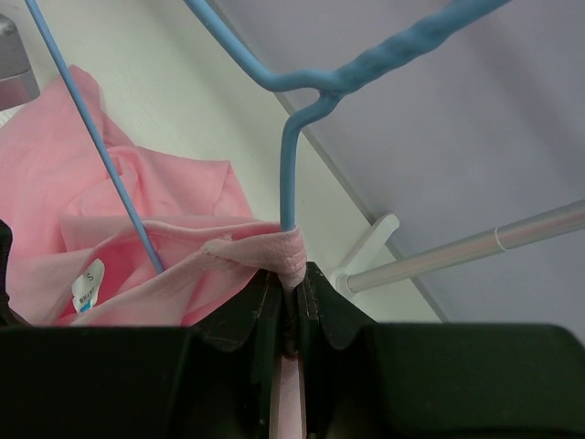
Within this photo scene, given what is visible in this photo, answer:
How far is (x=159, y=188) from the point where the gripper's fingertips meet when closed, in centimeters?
30.1

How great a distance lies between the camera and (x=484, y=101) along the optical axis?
450 mm

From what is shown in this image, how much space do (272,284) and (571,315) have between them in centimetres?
63.4

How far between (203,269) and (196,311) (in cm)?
2.3

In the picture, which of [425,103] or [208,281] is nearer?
[208,281]

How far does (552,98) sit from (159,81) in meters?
0.475

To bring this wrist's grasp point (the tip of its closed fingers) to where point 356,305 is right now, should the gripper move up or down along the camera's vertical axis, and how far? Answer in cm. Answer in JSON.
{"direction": "down", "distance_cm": 11.0}

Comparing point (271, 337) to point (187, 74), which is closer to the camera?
point (271, 337)

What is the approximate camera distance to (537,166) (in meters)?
0.460

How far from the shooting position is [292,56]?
0.558 meters

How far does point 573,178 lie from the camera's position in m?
0.445

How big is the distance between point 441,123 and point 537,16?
0.507 feet

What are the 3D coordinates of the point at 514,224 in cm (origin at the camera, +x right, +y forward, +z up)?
(20.0, 31.7, -0.6)

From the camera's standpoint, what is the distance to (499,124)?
0.456 metres

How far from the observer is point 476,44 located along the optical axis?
421mm

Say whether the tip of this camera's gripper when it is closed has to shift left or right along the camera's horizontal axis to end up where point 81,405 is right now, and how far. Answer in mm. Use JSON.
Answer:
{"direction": "left", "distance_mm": 17}

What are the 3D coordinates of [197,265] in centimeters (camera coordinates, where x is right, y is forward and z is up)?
(-3.6, 14.4, -1.9)

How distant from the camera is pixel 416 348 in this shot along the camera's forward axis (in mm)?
31

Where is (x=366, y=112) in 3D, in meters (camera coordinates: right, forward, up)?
(0.118, 0.546, 0.160)

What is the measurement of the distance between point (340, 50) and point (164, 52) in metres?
0.243

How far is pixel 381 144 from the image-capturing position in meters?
0.562

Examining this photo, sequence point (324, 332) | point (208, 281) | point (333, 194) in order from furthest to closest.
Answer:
point (333, 194)
point (208, 281)
point (324, 332)

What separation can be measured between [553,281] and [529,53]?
336 mm

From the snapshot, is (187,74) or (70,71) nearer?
(70,71)

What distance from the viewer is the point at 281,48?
0.559 m

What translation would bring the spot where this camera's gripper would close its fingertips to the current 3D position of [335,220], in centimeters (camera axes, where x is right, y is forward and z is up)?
(7.4, 42.3, 1.6)

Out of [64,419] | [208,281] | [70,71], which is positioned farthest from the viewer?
[70,71]
